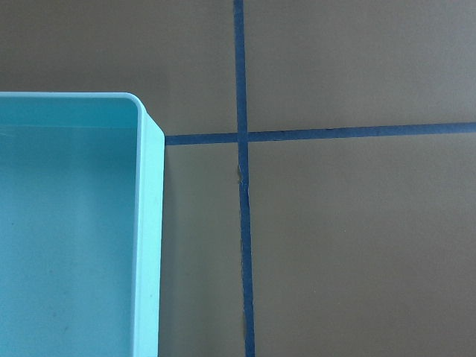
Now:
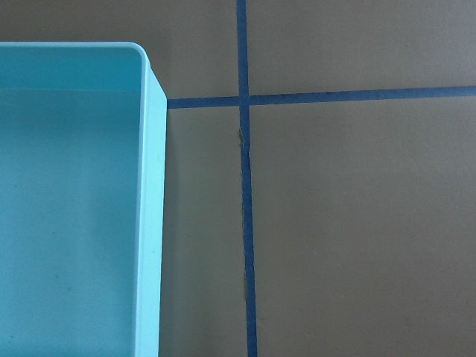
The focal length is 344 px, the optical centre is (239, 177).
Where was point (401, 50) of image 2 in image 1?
[402, 85]
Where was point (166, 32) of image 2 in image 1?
[164, 67]
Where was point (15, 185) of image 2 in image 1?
[12, 223]
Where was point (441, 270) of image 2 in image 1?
[442, 310]
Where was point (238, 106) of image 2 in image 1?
[236, 143]
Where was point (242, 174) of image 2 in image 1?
[241, 212]
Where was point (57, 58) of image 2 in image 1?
[53, 104]
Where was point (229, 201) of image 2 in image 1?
[228, 239]
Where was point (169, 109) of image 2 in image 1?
[167, 145]
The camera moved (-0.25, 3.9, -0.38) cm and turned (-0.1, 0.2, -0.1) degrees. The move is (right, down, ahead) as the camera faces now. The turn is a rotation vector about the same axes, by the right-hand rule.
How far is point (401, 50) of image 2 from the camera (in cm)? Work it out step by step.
Match in image 1: (402, 85)
Lens distortion: small
Without the rotation = (402, 85) rotated by (0.1, -0.2, 0.1) degrees = (401, 85)
Shift in y = 85 − 50 = 35 px
Pixels from centre = 85 − 177 = -92 px
Depth = (focal length × move down − pixels from centre × move ahead) ÷ shift = (344 × 3.9 − (-92) × (-0.38)) ÷ 35 = (1341.6 − 34.96) ÷ 35 = 1306.64 ÷ 35 = 37.3 cm
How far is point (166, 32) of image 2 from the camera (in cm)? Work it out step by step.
Match in image 1: (164, 67)
Lens distortion: small
Without the rotation = (164, 67) rotated by (0.1, -0.2, 0.1) degrees = (163, 66)
Shift in y = 66 − 32 = 34 px
Pixels from centre = 66 − 177 = -111 px
Depth = (focal length × move down − pixels from centre × move ahead) ÷ shift = (344 × 3.9 − (-111) × (-0.38)) ÷ 34 = (1341.6 − 42.18) ÷ 34 = 1299.42 ÷ 34 = 38.2 cm
